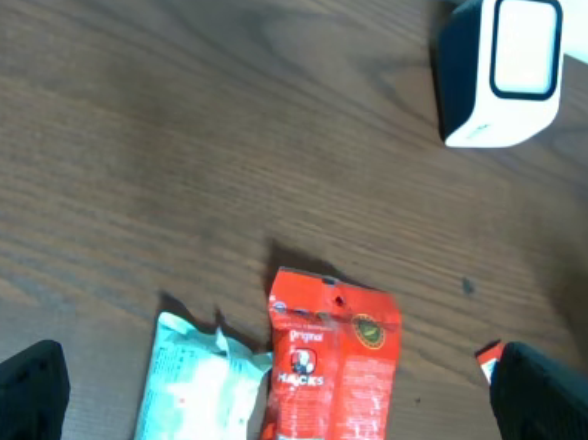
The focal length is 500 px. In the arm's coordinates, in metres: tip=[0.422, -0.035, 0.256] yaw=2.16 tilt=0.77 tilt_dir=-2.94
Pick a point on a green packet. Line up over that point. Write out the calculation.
Green packet: at (205, 368)
Where the gripper would land: (135, 330)
Offset right in the image ≈ 0.042 m
Offset up in the image ≈ -0.022 m
Image right, in the arm's axes = (cos(yaw), sin(yaw)) = (cos(2.16), sin(2.16)) = (-0.556, 0.831)
Image up, in the arm's axes = (-sin(yaw), cos(yaw)) = (-0.831, -0.556)
Move = offset right * image right + offset up * image up = 0.042 * (-0.556, 0.831) + (-0.022) * (-0.831, -0.556) = (-0.005, 0.047) m
New position = tip + move = (0.422, -0.035) + (-0.005, 0.047) = (0.417, 0.012) m
Length of the move = sqrt((-0.005)^2 + 0.047^2) = 0.047 m
Lined up before the move (within 0.02 m)? 0.047 >= 0.02, so no
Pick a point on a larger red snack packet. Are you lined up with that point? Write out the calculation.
Larger red snack packet: at (336, 317)
Where the gripper would land: (135, 330)
Offset right in the image ≈ 0.134 m
Offset up in the image ≈ 0.010 m
Image right, in the arm's axes = (cos(yaw), sin(yaw)) = (cos(2.16), sin(2.16)) = (-0.556, 0.831)
Image up, in the arm's axes = (-sin(yaw), cos(yaw)) = (-0.831, -0.556)
Move = offset right * image right + offset up * image up = 0.134 * (-0.556, 0.831) + 0.010 * (-0.831, -0.556) = (-0.083, 0.106) m
New position = tip + move = (0.422, -0.035) + (-0.083, 0.106) = (0.339, 0.071) m
Length of the move = sqrt((-0.083)^2 + 0.106^2) = 0.135 m
Lined up (within 0.02 m)? 0.135 >= 0.02, so no
